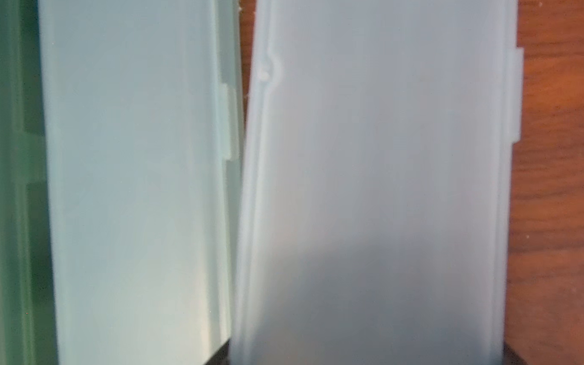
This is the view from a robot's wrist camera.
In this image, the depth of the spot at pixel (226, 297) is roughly 11.7 centimeters.
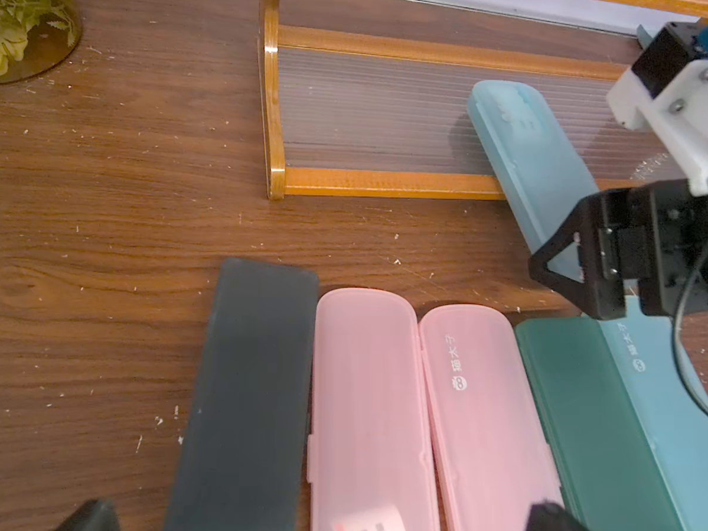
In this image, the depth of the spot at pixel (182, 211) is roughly 30.5 centimeters.
